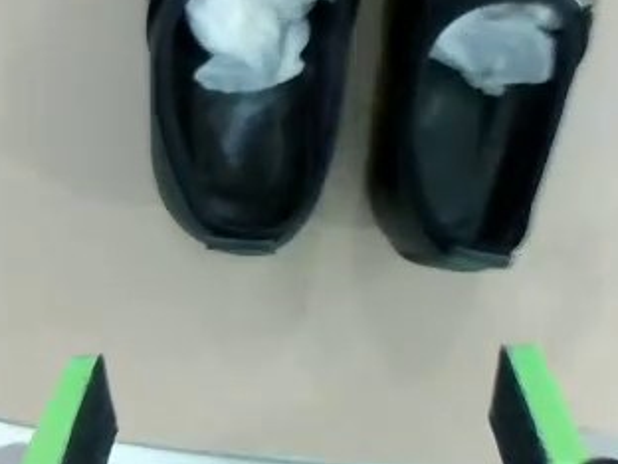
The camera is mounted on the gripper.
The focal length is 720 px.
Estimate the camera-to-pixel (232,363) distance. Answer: 37.7 centimetres.
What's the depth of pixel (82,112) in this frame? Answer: 33.1 centimetres.
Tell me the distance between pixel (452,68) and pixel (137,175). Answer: 15.8 centimetres.
